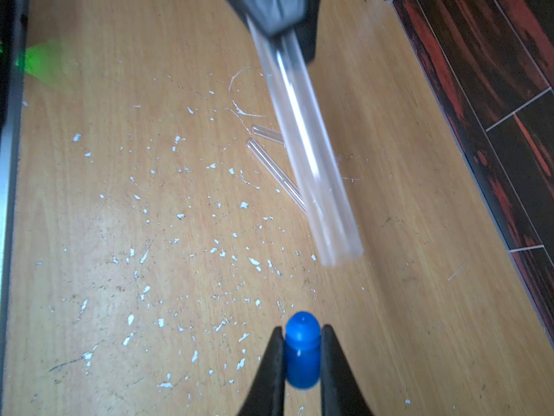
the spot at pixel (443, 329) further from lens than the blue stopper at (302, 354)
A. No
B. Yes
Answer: B. Yes
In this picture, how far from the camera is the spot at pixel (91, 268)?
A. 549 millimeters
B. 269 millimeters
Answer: B. 269 millimeters
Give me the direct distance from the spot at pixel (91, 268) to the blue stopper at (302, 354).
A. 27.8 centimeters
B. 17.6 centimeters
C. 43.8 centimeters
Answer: A. 27.8 centimeters
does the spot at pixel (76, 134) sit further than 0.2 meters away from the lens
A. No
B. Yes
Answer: B. Yes
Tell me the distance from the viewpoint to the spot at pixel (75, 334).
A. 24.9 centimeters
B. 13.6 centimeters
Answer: A. 24.9 centimeters
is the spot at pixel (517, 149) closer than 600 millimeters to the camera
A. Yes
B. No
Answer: A. Yes
